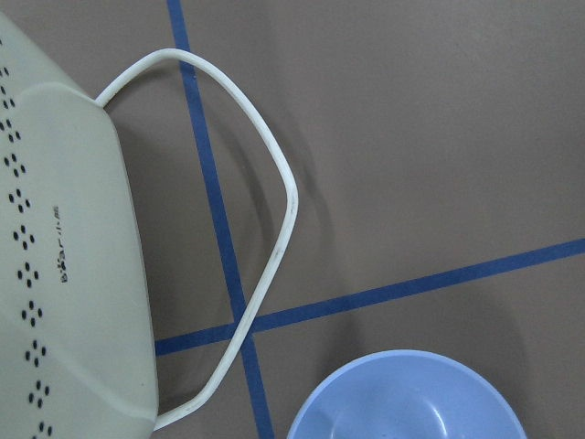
measured depth of the toaster at (55, 257): 17 cm
depth of point (238, 156): 31 cm
more distant: point (104, 303) or point (550, 73): point (550, 73)
point (90, 319) range from camera: 19 cm
proximity winner point (325, 48) vs point (21, 141): point (21, 141)
Distance (point (21, 141), the toaster at (55, 257)): 5 cm
